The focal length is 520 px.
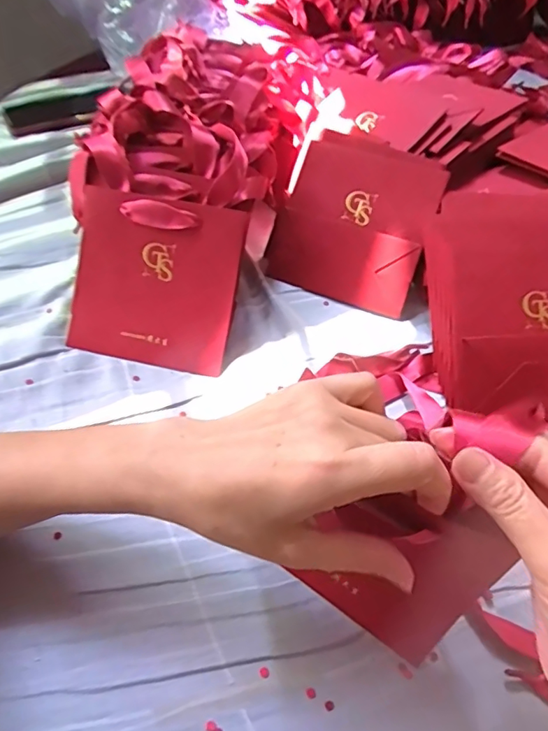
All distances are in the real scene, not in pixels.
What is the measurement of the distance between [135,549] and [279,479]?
18.6cm

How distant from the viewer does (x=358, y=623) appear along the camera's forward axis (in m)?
0.320

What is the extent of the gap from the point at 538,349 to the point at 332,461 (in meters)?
0.273

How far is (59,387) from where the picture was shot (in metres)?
0.428

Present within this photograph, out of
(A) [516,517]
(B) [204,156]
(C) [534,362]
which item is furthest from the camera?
(B) [204,156]

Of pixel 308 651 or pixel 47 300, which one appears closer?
pixel 308 651

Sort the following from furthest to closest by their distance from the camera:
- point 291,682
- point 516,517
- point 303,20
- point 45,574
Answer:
point 303,20 > point 45,574 > point 291,682 > point 516,517

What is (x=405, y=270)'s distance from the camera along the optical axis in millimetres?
478

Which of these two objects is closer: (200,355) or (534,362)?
(534,362)

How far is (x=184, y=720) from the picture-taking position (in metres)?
0.289

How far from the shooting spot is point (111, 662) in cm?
30.5

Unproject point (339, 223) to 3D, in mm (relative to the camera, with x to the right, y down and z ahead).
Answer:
(64, -138, 502)

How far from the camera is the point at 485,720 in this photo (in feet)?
0.962

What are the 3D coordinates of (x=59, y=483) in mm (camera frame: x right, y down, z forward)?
(-103, 57, 248)

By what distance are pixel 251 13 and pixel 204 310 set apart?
643mm

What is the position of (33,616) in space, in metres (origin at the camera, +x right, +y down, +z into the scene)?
(-0.148, 0.155, 0.318)

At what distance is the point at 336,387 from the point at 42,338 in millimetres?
310

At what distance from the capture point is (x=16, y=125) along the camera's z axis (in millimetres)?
662

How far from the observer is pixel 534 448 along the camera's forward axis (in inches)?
8.77

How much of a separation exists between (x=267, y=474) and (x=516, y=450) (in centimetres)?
10.9

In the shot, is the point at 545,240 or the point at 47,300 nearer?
the point at 545,240

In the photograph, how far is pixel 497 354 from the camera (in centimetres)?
39.5

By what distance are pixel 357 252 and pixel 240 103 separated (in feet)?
0.570
